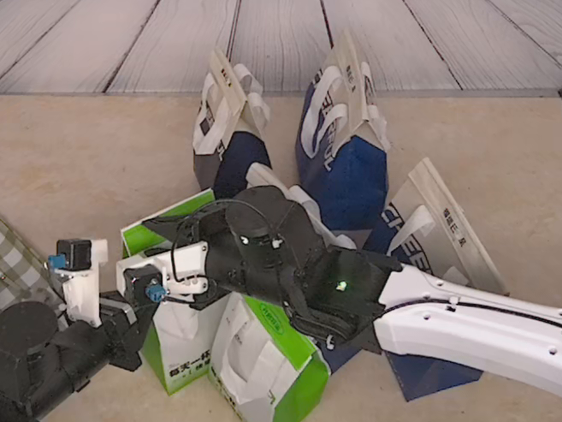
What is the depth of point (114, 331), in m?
0.662
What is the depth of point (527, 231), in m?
1.038
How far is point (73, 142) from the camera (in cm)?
117.2
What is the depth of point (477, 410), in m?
0.862
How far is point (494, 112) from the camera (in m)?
1.211
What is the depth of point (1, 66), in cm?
122.0
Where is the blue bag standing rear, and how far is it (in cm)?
(345, 143), 93.8 cm
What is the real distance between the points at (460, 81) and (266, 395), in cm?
80.7
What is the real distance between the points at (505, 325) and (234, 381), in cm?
34.2
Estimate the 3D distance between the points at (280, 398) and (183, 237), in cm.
20.3
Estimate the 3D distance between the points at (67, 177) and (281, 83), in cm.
44.0
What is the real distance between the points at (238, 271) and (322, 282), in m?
0.091
